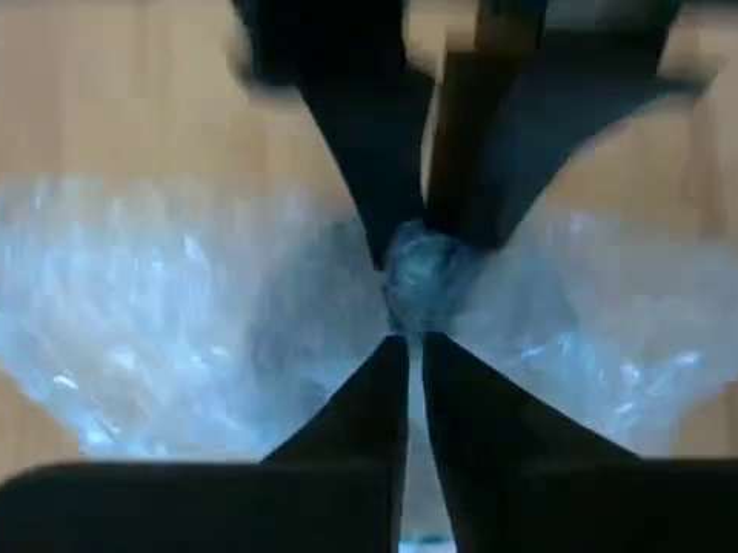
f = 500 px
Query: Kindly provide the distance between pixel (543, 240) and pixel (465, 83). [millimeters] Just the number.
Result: 155
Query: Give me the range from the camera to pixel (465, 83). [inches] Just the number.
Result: 3.8
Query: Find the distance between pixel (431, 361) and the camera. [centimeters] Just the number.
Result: 9.5
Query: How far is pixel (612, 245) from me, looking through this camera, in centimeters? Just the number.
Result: 24.0
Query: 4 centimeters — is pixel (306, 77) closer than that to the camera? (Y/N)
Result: N
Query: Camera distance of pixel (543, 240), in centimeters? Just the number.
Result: 23.6
